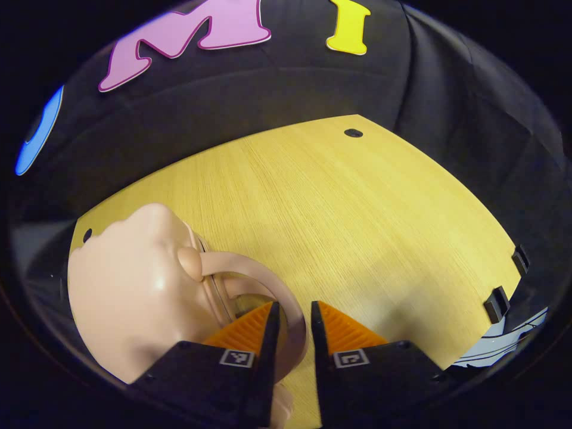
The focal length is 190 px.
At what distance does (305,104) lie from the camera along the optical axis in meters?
0.435

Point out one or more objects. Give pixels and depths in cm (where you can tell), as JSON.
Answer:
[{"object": "suitcase", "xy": [129, 286]}, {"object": "tabletop", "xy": [355, 226], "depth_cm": 29.9}, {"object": "handle", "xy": [272, 292]}]

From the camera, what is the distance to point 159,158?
394 millimetres

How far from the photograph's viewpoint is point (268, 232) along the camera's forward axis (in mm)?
310

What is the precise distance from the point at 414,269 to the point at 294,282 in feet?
0.631

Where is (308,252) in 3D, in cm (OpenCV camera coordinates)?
(3.4, 6.6, 28.1)

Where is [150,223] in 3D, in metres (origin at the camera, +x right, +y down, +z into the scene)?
(-0.122, 0.008, 0.139)

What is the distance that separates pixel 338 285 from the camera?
0.245 metres

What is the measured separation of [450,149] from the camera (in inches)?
19.27

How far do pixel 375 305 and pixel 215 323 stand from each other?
211 mm

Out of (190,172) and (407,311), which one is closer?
(407,311)

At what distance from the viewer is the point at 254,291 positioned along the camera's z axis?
0.172 meters

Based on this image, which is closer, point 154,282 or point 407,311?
point 154,282

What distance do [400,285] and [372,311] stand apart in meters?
0.063

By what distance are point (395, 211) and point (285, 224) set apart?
20.3cm

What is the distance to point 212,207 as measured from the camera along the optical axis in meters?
0.358

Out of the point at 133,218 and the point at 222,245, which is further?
the point at 222,245

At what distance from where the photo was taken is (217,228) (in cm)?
32.5
